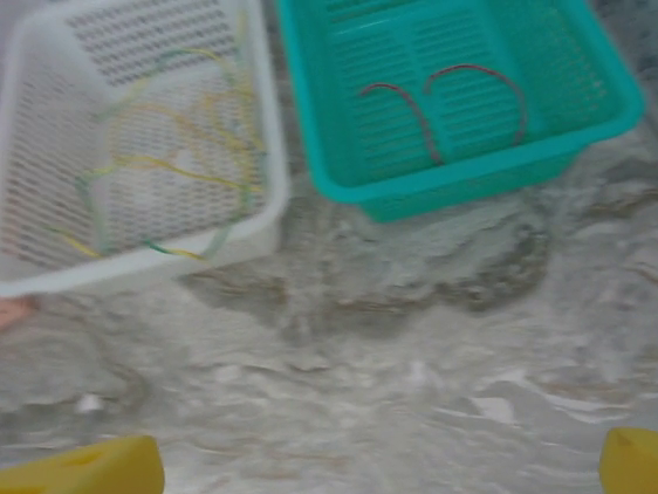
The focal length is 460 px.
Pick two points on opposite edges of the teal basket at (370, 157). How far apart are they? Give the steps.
Real size ~ 27.1 cm
Opposite edges: (299, 110), (643, 110)
Apparent size = 643 - 299 = 344 px
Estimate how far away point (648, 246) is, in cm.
41.0
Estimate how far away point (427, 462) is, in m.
0.36
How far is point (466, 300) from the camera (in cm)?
41.1
